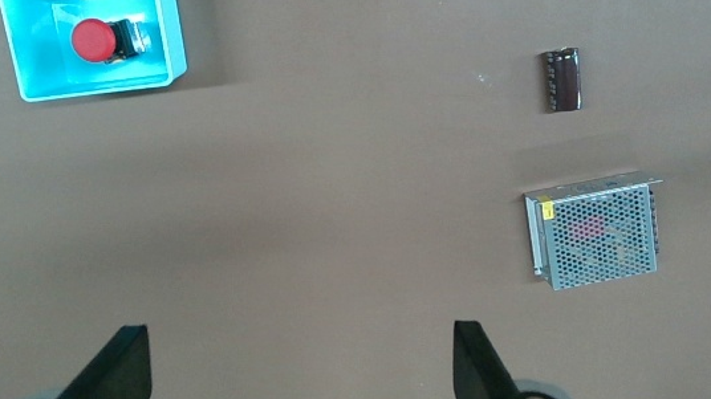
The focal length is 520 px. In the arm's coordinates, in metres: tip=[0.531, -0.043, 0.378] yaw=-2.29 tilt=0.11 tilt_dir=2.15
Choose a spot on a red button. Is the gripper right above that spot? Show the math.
Red button: pixel (92, 40)
Where the gripper would land: (338, 127)
Error right in the image ≈ -0.217 m
Error up in the image ≈ 0.096 m
Image right, in the arm's axes = (cos(yaw), sin(yaw)) = (cos(-2.29), sin(-2.29)) = (-0.659, -0.752)
Image up, in the arm's axes = (-sin(yaw), cos(yaw)) = (0.752, -0.659)
Move = error right × image right + error up × image up = -0.217 × (-0.659, -0.752) + 0.096 × (0.752, -0.659) = (0.215, 0.100) m
Target = tip + move = (0.531, -0.043) + (0.215, 0.100) = (0.746, 0.057) m
Distance to move = √(0.215² + 0.100²) = 0.237 m
Lined up (within 0.02 m)? 0.237 ≥ 0.02, so no
